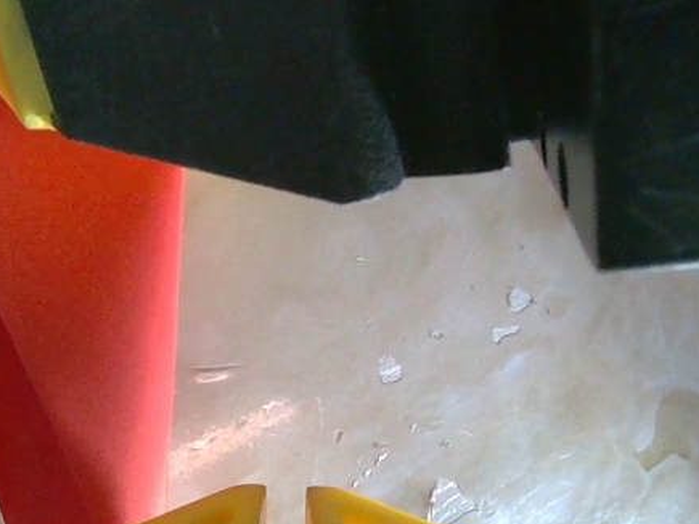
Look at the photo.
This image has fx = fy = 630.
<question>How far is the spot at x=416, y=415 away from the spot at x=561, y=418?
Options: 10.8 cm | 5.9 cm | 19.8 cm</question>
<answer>5.9 cm</answer>
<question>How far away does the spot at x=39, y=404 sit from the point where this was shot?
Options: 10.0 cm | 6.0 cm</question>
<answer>10.0 cm</answer>
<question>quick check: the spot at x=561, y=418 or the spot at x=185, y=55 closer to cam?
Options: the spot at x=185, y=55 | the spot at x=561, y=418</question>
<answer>the spot at x=185, y=55</answer>
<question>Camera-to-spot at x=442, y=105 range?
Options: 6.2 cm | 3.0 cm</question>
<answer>6.2 cm</answer>
